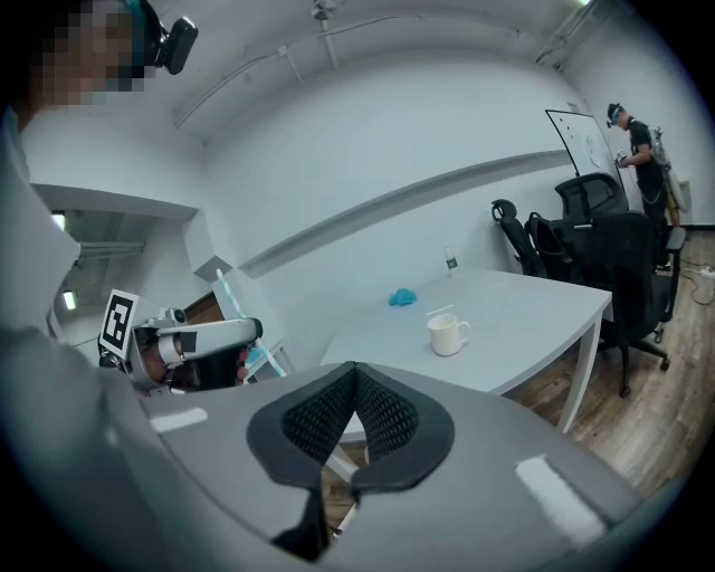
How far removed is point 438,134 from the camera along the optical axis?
104.9 cm

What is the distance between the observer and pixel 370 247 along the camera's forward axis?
135.6 cm

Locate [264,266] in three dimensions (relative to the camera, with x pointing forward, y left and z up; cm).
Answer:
(147.3, 88.8, 15.3)

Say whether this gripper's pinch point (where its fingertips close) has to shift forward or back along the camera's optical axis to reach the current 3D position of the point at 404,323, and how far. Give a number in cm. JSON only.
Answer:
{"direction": "forward", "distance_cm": 62.6}

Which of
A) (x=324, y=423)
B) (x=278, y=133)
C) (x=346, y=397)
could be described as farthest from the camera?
(x=278, y=133)

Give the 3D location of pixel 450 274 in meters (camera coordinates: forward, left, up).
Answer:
(1.077, -0.634, 0.058)

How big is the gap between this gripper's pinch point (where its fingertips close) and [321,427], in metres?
0.044

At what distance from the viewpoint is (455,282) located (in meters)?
0.955

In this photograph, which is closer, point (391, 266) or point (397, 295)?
point (397, 295)

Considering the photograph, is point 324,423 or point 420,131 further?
point 420,131

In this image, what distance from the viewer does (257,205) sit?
4.176ft

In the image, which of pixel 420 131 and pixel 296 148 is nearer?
pixel 420 131

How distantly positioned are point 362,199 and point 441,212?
66.9cm

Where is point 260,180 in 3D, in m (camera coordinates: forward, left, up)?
(1.240, 0.861, 0.904)

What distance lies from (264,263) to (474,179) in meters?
2.071

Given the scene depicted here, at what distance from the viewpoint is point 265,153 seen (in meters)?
1.199

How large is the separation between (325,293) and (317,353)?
60.2 centimetres

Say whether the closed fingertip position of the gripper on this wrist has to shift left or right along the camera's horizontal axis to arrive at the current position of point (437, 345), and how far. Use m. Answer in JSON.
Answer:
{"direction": "right", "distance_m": 0.227}

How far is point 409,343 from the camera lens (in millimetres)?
564

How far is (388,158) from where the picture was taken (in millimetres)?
1124

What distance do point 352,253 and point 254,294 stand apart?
1.014 metres

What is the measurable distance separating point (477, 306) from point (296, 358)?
5.254ft

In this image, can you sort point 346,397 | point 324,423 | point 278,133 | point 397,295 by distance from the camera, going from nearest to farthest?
point 324,423, point 346,397, point 397,295, point 278,133

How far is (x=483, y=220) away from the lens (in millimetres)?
1232

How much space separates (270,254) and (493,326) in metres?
1.641

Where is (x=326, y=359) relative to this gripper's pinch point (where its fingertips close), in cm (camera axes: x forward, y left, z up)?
(57.2, 12.8, -27.4)

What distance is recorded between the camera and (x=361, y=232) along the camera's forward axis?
134.9 cm
